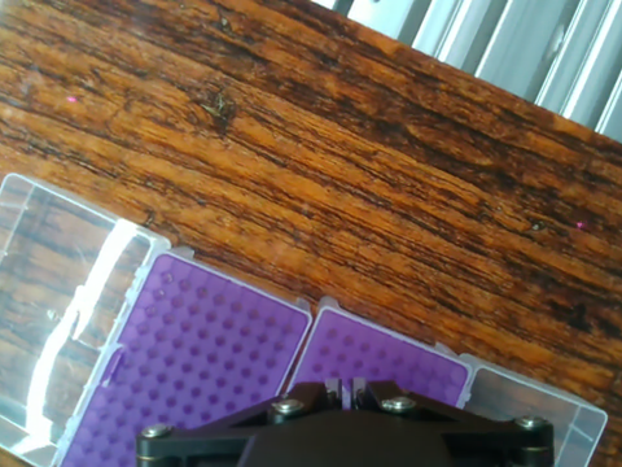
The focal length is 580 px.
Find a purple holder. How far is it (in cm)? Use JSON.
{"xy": [354, 349], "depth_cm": 28.6}
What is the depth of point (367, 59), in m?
0.327
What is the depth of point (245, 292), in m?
0.283
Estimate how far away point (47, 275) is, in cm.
31.7
